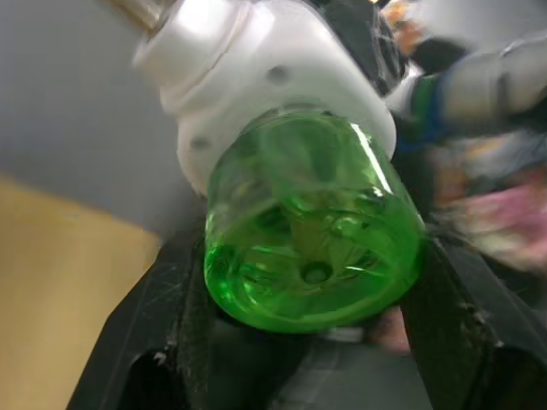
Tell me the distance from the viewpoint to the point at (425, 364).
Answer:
8 cm
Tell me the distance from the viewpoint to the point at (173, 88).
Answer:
10 cm
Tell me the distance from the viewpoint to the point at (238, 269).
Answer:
8 cm
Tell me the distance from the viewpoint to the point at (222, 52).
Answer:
9 cm
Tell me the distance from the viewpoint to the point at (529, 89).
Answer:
24 cm
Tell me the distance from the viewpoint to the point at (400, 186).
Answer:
8 cm
